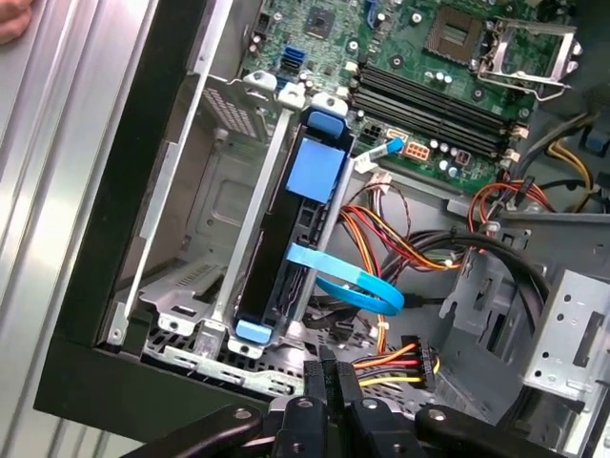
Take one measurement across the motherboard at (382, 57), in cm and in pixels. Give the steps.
True size ≈ 24.4 cm
Opposite edges: (259, 16), (533, 108)
Size in the image = √((533 − 259)² + (108 − 16)²) = 289 px
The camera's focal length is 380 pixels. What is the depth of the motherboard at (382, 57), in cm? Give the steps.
Depth = focal length × true size ÷ size in the image = 380 × 24.4 ÷ 289 = 32.1 cm
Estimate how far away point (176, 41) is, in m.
0.156
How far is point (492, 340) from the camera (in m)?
0.336
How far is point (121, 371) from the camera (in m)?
0.165
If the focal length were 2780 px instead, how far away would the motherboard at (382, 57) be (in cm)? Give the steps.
Depth = focal length × true size ÷ size in the image = 2780 × 24.4 ÷ 289 = 234.7 cm
